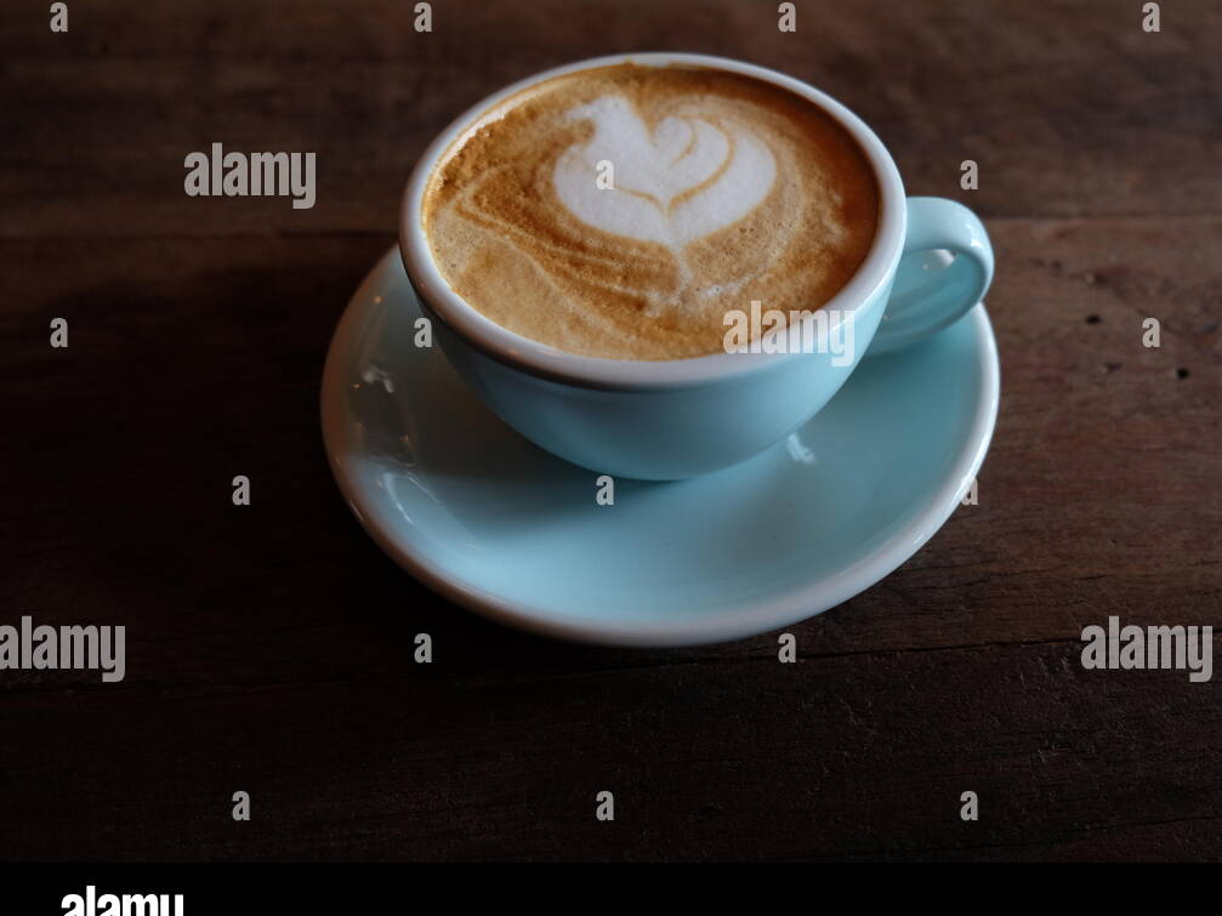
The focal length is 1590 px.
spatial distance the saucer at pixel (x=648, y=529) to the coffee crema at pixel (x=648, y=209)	7.0 centimetres
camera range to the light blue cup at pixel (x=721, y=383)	30.9 centimetres
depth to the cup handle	37.4 centimetres
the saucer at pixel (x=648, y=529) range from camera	34.3 centimetres
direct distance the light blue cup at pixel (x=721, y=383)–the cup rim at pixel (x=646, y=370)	1.5 centimetres
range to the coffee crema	34.8 centimetres
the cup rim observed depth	30.6 centimetres
